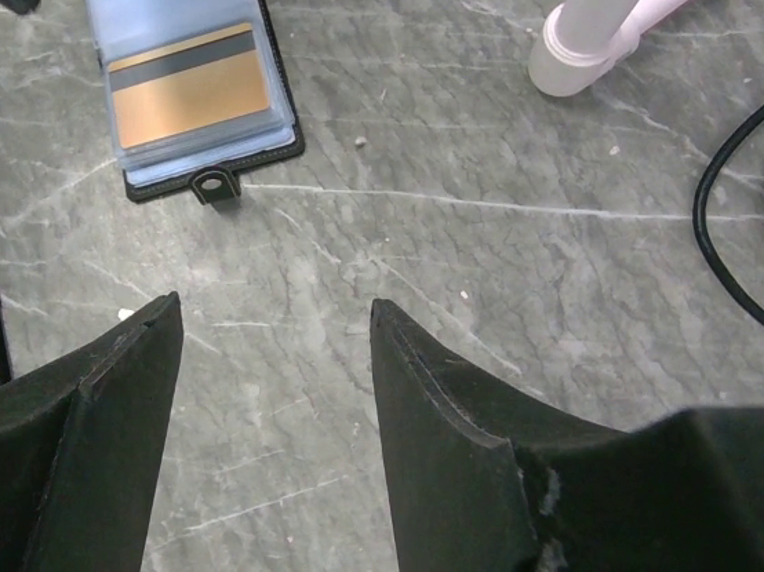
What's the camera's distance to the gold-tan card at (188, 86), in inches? 12.9 inches
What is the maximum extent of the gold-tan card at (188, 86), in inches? 3.3 inches
